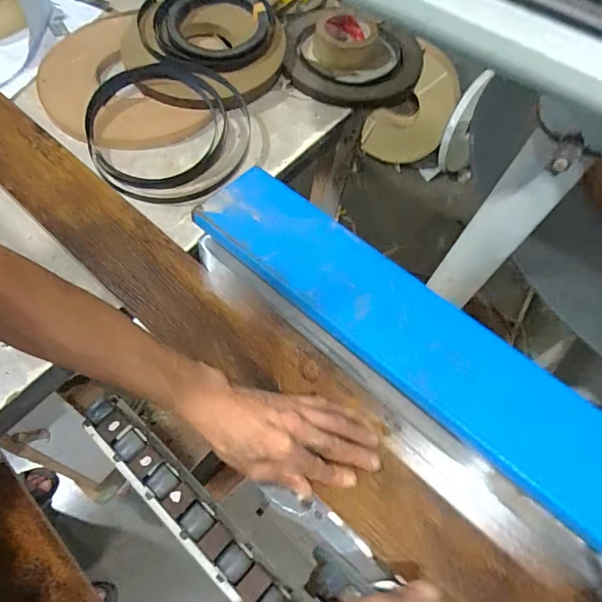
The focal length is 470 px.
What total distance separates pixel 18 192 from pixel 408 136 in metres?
1.62

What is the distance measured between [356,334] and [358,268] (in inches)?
2.73

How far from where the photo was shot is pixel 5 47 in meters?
0.73

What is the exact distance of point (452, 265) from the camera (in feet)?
2.00

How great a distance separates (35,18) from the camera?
76.0 centimetres

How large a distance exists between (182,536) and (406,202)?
5.767 feet

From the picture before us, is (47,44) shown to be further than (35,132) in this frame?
Yes

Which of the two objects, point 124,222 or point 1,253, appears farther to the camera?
point 124,222

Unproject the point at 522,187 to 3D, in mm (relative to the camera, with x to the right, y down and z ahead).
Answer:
(220, -113, 495)

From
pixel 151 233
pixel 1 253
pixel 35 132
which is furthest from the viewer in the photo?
pixel 35 132

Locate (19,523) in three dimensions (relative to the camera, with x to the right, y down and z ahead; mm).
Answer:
(-264, 209, 408)

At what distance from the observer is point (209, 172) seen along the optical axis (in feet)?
2.09

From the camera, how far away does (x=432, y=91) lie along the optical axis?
5.886 feet

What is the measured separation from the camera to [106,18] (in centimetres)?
78.2

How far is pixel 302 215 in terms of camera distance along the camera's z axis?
48.7 cm

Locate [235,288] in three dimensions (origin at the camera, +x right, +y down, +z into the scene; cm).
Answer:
(-7.5, -1.4, 52.4)

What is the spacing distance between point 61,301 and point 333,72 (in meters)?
0.62

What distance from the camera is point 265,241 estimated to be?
463 millimetres

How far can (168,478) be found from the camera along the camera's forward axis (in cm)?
44.0

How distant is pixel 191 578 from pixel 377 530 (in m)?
0.94

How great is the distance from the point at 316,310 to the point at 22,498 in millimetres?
336

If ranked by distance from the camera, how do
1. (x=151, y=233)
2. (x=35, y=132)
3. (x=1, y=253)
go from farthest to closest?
(x=35, y=132) > (x=151, y=233) > (x=1, y=253)

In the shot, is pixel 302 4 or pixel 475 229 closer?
pixel 475 229
